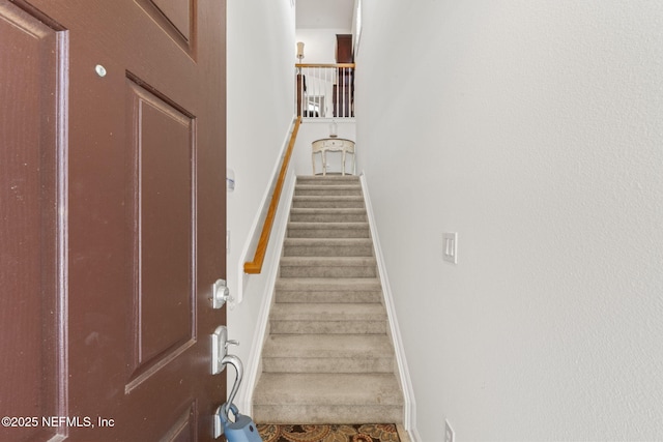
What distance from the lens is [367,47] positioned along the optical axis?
11.9ft

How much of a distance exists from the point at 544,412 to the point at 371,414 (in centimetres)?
129

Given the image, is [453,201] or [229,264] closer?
[453,201]

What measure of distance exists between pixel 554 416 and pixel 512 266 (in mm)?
343

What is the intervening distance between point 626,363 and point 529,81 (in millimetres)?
630

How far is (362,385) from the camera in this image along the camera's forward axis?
6.36 ft

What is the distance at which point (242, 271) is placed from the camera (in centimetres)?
168

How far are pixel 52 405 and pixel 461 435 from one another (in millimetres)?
1226

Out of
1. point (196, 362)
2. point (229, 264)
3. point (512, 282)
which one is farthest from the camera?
point (229, 264)

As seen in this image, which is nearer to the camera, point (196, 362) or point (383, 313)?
point (196, 362)

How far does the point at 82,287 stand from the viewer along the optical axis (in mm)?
405

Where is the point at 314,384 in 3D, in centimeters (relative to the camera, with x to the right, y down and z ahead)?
(-10, 100, 193)

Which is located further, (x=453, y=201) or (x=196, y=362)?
(x=453, y=201)

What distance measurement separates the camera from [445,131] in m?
1.26

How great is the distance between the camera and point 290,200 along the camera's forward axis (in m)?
3.64

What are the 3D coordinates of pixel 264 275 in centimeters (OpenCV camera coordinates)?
(-49, 40, 231)

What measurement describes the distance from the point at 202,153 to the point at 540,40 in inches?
32.6

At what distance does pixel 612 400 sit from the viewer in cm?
58

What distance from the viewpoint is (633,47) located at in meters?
0.53

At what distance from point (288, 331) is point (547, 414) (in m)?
1.80

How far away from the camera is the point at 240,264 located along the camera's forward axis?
1674 millimetres

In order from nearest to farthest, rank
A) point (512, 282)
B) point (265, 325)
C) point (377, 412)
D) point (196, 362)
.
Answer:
1. point (196, 362)
2. point (512, 282)
3. point (377, 412)
4. point (265, 325)

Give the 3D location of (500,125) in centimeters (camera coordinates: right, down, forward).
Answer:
(47, -27, 89)
